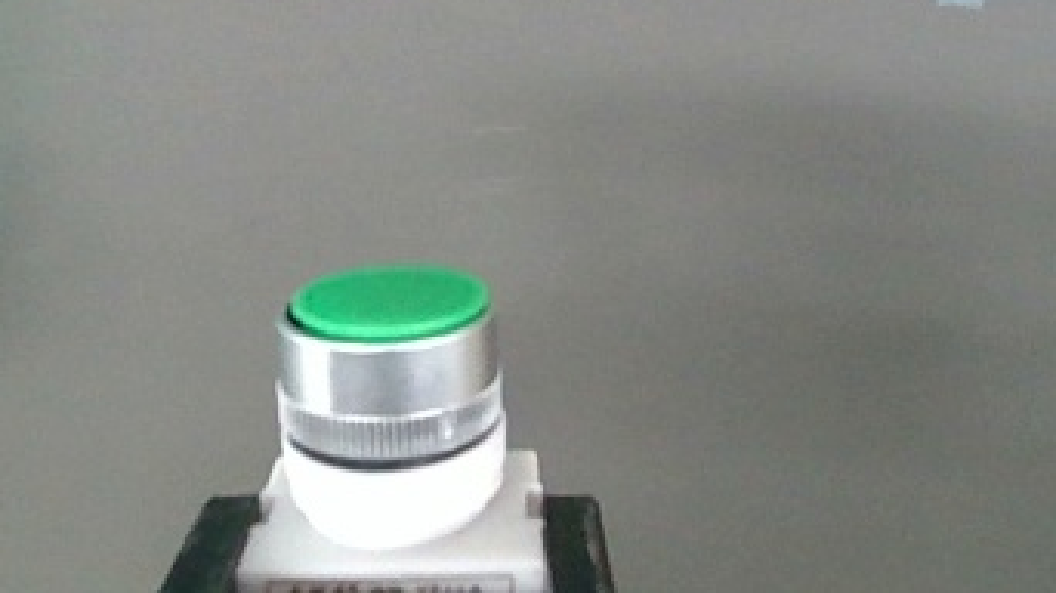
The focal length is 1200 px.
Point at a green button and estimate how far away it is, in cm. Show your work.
Position in the image: (384, 304)
Opposite edges: (291, 304), (489, 304)
Apparent size = 489 - 291 = 198 px
Real size ≈ 2.5 cm
Distance from the camera = focal length * real size / apparent size = 1200 * 2.5 / 198 = 15.2 cm
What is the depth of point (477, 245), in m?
0.40
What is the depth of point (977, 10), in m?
0.36
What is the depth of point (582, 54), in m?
0.38
